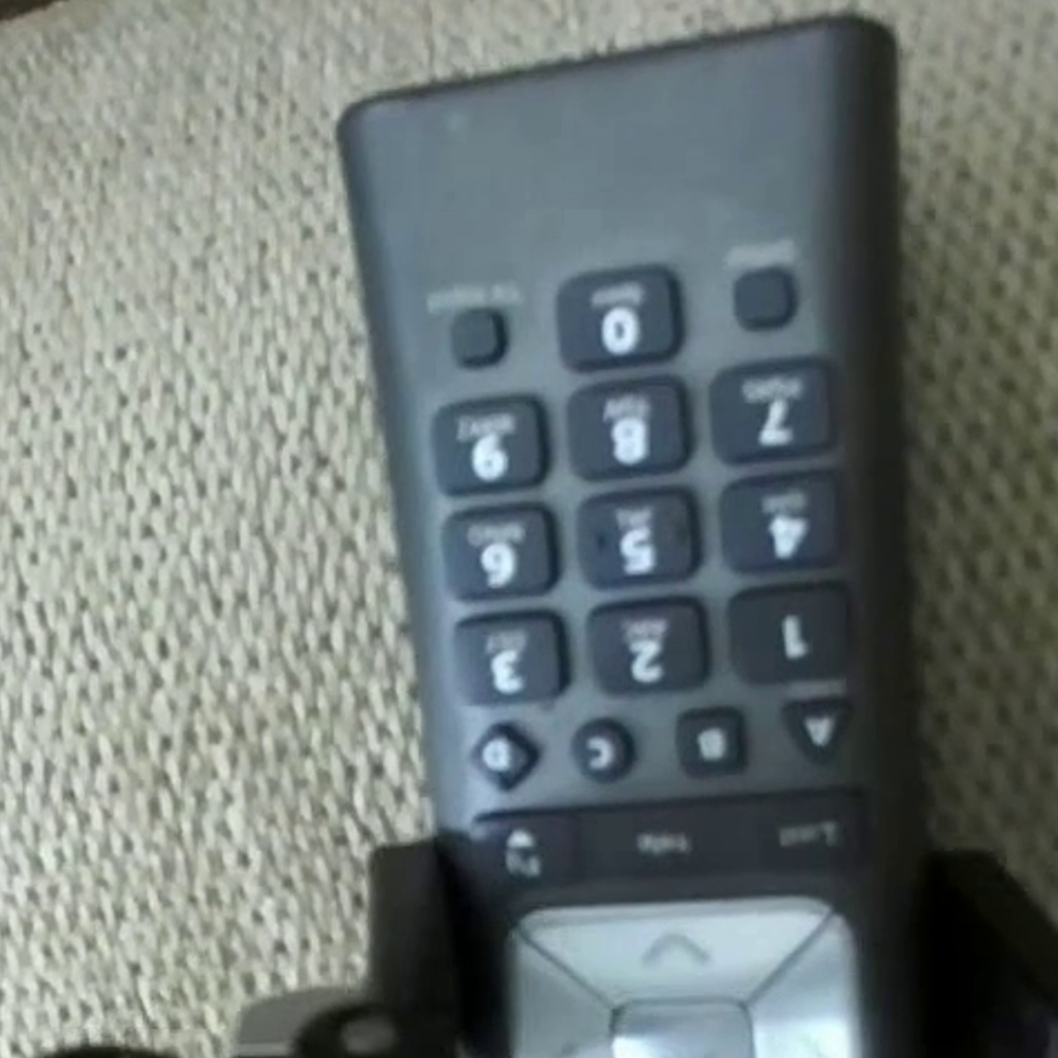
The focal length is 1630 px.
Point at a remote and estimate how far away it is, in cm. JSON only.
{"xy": [624, 210], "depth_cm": 14.4}
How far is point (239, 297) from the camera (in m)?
0.197
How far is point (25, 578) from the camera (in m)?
0.196
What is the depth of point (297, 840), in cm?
18.5
